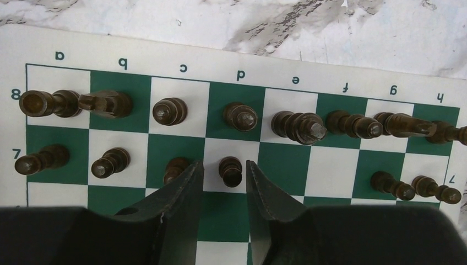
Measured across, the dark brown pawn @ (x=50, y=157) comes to one centimetre.
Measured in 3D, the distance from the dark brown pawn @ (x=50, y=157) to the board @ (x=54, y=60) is six centimetres.
